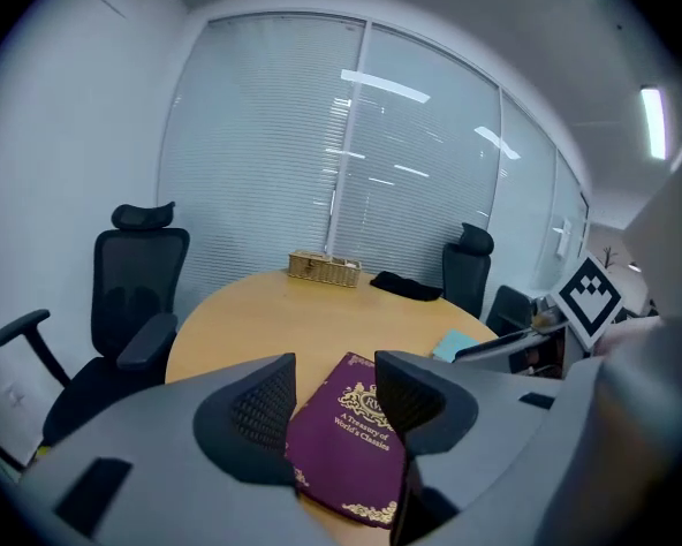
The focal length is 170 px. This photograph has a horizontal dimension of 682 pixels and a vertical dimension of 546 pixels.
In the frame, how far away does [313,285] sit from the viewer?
0.665m

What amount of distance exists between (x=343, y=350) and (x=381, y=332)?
0.455ft

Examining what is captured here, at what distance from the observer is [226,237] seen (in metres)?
0.809

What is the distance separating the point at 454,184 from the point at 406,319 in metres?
0.888

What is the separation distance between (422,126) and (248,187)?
0.990 metres

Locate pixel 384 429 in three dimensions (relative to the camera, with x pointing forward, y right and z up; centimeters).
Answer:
(17.6, 5.7, -19.8)

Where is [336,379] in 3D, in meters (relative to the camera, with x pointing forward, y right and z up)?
(0.242, -0.005, -0.163)

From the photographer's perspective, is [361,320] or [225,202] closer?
[361,320]

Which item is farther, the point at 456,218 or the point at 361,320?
the point at 456,218

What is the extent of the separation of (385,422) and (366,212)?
2.832 ft

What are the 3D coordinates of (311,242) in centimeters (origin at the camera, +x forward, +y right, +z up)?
(89.2, -15.3, 16.0)

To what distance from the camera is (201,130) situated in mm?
589

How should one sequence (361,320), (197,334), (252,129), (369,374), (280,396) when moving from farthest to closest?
(252,129)
(361,320)
(197,334)
(369,374)
(280,396)

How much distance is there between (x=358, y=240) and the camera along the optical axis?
921 millimetres

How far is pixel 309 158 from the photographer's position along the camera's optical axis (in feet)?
2.453

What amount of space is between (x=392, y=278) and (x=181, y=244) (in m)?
0.972

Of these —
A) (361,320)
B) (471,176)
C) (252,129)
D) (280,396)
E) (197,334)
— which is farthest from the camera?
(471,176)

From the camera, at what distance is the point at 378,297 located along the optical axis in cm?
66.3

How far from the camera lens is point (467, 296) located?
37.09 inches

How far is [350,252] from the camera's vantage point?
93.9cm

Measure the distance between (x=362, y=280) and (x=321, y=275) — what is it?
21.1 centimetres

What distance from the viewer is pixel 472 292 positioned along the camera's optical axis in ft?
3.136

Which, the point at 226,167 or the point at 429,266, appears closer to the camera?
the point at 226,167
